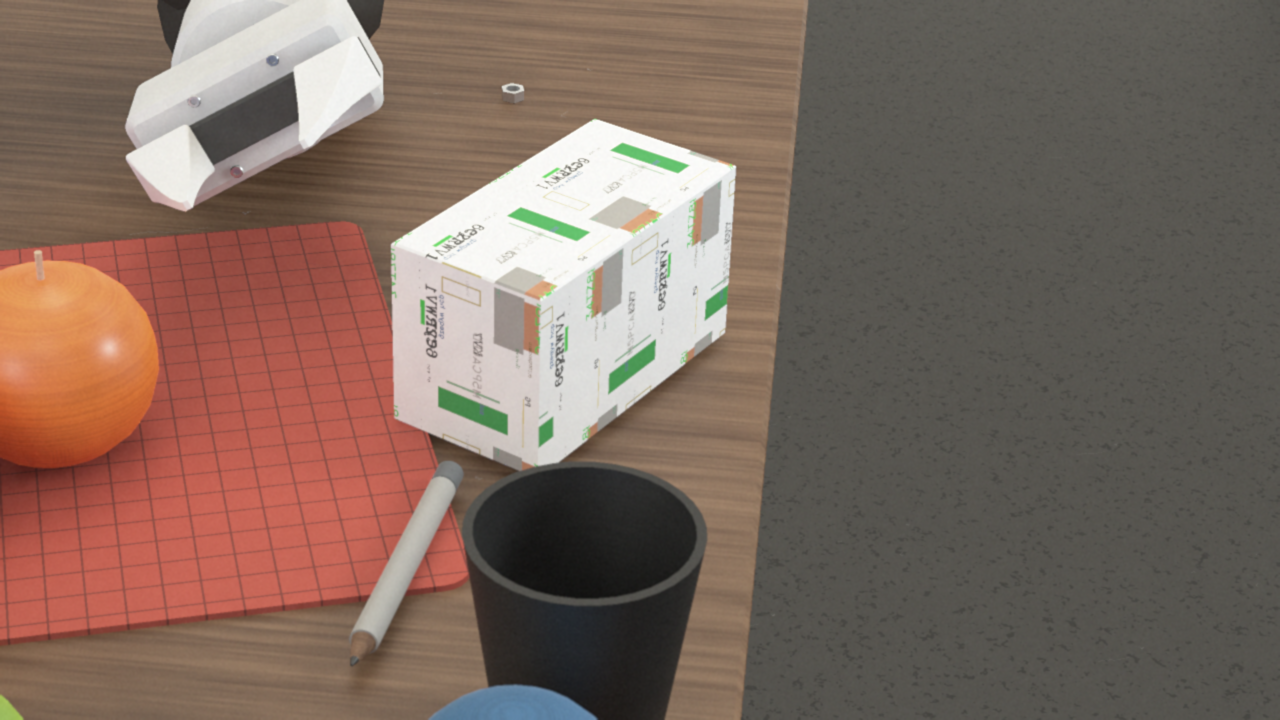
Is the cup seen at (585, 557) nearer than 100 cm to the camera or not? yes
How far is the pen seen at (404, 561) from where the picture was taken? 78.9 cm
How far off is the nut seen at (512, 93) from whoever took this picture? 110.6 cm
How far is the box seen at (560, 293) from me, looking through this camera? 81.8 cm
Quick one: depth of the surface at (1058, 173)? 252.1 cm
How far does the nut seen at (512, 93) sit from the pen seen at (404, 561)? 36.8 cm
